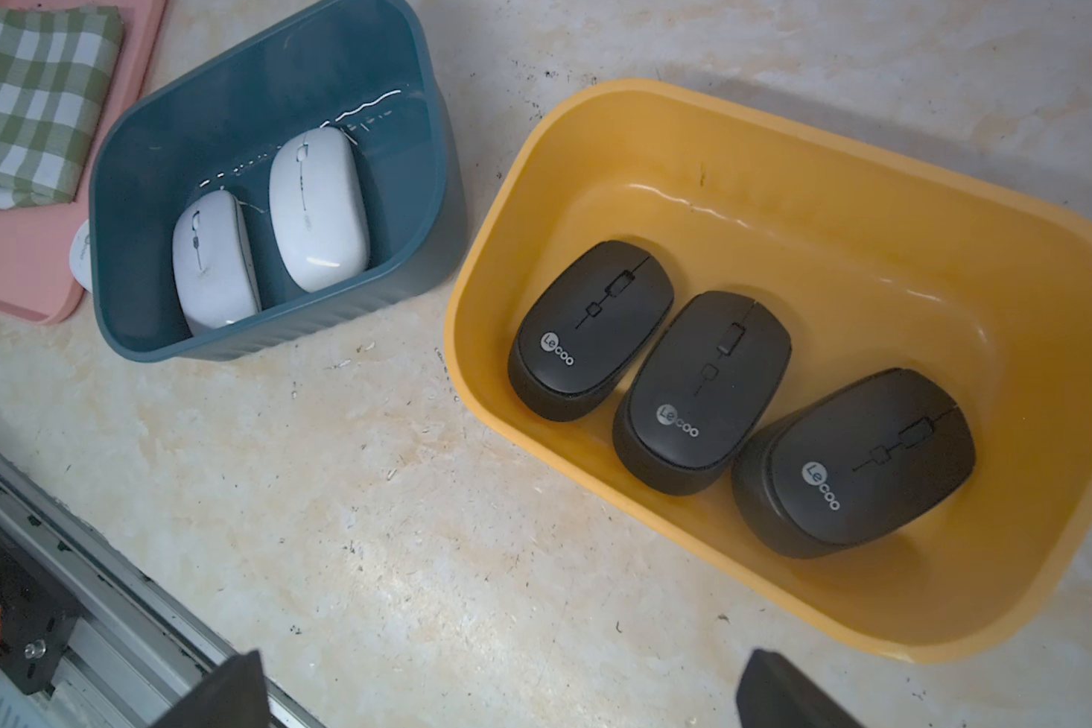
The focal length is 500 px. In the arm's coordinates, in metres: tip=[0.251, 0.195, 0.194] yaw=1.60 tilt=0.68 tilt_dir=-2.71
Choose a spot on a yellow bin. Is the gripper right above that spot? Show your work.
Yellow bin: at (912, 266)
Spot straight below the gripper: (613, 528)
Offset right in the image: about 0.139 m
Offset up in the image: about 0.116 m
Image right, in the arm's axes = (cos(yaw), sin(yaw)) = (cos(1.60), sin(1.60)) = (-0.029, 1.000)
Image up, in the arm's axes = (-sin(yaw), cos(yaw)) = (-1.000, -0.029)
Move = offset right * image right + offset up * image up = 0.139 * (-0.029, 1.000) + 0.116 * (-1.000, -0.029) = (-0.120, 0.136) m
Target = tip + move = (0.251, 0.195) + (-0.120, 0.136) = (0.131, 0.331) m
Distance to move = sqrt((-0.120)^2 + 0.136^2) = 0.181 m
Lined up (within 0.02 m)? 0.181 >= 0.02, so no
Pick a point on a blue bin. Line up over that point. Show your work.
Blue bin: at (340, 67)
Spot straight below the gripper: (613, 528)
Offset right in the image: about -0.157 m
Offset up in the image: about 0.260 m
Image right, in the arm's axes = (cos(yaw), sin(yaw)) = (cos(1.60), sin(1.60)) = (-0.029, 1.000)
Image up, in the arm's axes = (-sin(yaw), cos(yaw)) = (-1.000, -0.029)
Move = offset right * image right + offset up * image up = -0.157 * (-0.029, 1.000) + 0.260 * (-1.000, -0.029) = (-0.255, -0.165) m
Target = tip + move = (0.251, 0.195) + (-0.255, -0.165) = (-0.004, 0.030) m
Distance to move = sqrt((-0.255)^2 + (-0.165)^2) = 0.304 m
Lined up before the move (within 0.02 m)? 0.304 >= 0.02, so no
